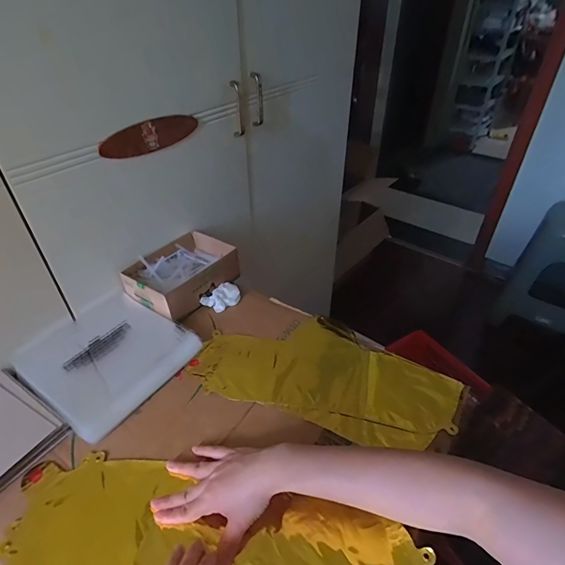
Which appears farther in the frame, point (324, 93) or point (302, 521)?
point (324, 93)

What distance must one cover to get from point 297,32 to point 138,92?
0.66 m

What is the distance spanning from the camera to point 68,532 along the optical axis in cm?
40.7

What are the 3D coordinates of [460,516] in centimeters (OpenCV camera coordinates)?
(15.8, 20.7, 33.1)

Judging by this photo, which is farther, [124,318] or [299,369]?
[124,318]

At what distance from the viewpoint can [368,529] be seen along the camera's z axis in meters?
0.41

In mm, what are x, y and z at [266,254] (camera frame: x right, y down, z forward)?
(-66, -116, 1528)

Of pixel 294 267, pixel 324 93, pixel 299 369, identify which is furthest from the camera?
pixel 294 267

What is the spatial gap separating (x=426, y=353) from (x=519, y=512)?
0.71 m

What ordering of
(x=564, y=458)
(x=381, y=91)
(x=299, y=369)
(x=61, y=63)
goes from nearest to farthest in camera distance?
1. (x=299, y=369)
2. (x=61, y=63)
3. (x=564, y=458)
4. (x=381, y=91)

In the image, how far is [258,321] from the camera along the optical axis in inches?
27.36

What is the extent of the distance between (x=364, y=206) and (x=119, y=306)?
151.6 centimetres

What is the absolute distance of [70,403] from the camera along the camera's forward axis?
51.8cm

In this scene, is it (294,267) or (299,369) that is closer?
(299,369)

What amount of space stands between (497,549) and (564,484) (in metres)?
0.57

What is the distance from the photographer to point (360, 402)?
533 millimetres

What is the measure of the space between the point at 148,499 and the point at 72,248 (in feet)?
1.46

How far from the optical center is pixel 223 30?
0.68 meters

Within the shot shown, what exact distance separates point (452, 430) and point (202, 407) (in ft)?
1.14

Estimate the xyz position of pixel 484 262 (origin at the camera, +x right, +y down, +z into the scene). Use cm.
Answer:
(139.6, -13.5, 257.3)

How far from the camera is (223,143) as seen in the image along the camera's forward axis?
2.638 ft

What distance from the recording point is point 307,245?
147.5 centimetres

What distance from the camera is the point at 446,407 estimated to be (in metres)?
0.54
